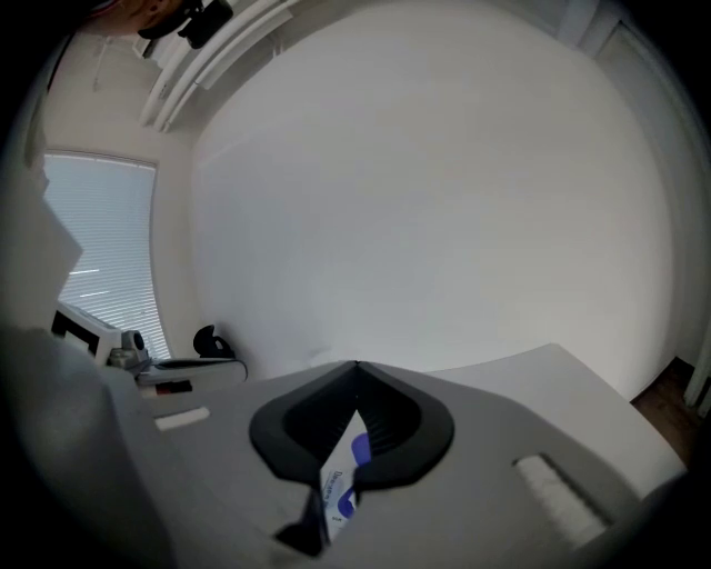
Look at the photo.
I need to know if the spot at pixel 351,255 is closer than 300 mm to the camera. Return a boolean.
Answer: False
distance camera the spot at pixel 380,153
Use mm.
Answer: 423 mm
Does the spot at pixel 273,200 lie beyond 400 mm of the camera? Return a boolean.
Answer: True
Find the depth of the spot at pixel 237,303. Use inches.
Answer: 27.6 in
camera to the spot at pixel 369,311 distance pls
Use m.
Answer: 0.490 m
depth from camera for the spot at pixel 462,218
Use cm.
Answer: 37.9 cm
